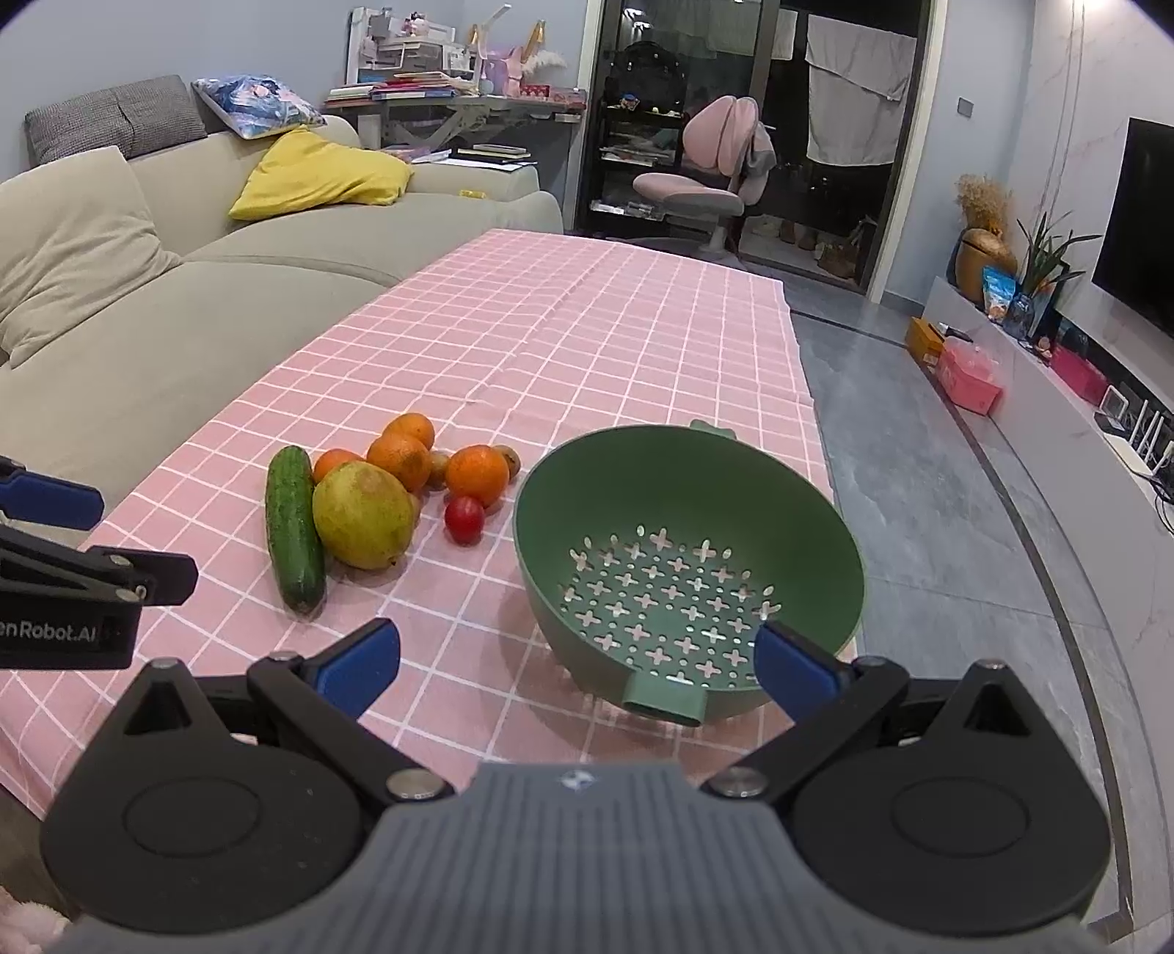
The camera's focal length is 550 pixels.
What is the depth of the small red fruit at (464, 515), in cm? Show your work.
Real size ≈ 3.2 cm
Endpoints: (464, 495), (464, 544)
Apparent size = 544 − 495 = 49 px
Depth = focal length × real size ÷ apparent size = 550 × 3.2 ÷ 49 = 35.9 cm
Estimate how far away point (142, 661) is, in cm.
24.3
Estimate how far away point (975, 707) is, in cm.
6.5
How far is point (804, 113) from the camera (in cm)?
248.4
